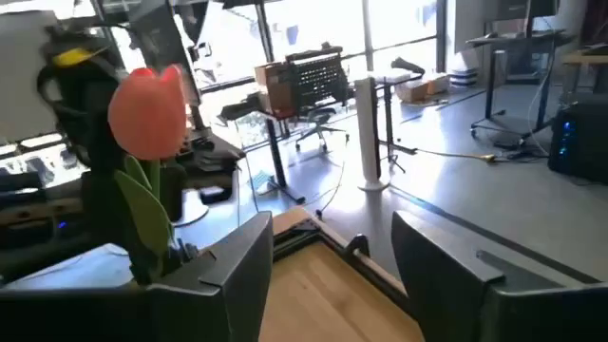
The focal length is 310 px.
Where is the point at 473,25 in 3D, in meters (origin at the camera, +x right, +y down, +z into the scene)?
(2.518, -2.249, 4.714)

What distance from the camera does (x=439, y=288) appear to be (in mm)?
75

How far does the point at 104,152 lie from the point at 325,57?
2.26 metres

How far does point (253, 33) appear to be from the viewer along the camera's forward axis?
12.024 feet

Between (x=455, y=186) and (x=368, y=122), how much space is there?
89.9 cm

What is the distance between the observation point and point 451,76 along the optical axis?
16.593 ft

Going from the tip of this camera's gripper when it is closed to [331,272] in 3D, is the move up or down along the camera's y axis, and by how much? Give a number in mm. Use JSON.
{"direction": "down", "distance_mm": 205}

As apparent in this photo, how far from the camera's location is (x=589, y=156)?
89.85 inches

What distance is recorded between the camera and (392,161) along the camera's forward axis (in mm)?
3091

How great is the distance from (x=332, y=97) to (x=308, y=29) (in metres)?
1.96

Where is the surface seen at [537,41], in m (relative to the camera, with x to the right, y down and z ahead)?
(1.922, -1.099, 2.587)

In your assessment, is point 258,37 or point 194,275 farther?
point 258,37

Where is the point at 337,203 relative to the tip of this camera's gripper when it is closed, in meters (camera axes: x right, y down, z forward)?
(0.220, 0.253, 2.470)

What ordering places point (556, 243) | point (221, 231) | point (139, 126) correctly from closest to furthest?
point (139, 126) < point (556, 243) < point (221, 231)

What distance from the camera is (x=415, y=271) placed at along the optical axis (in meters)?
0.09

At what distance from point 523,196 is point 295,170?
202.6 centimetres

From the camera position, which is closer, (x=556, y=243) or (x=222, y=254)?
(x=222, y=254)

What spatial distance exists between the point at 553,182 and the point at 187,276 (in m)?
3.00

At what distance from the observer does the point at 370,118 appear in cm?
246.0

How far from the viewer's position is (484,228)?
6.650ft

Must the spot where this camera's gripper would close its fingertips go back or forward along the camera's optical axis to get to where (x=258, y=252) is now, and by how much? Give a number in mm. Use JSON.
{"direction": "back", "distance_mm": 29}

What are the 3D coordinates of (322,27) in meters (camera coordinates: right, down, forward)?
(0.166, -1.923, 4.105)

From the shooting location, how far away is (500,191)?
7.805 feet

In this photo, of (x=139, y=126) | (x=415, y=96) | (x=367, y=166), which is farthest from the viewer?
(x=415, y=96)

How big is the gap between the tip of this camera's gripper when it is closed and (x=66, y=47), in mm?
300

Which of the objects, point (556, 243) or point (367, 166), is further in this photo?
point (367, 166)

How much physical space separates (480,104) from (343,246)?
14.371 feet
